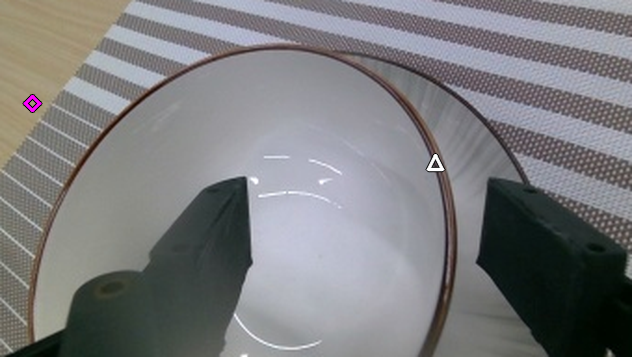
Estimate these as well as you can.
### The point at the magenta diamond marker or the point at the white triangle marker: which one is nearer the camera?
the point at the white triangle marker

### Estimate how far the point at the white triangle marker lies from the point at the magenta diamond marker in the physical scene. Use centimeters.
29.0 centimeters

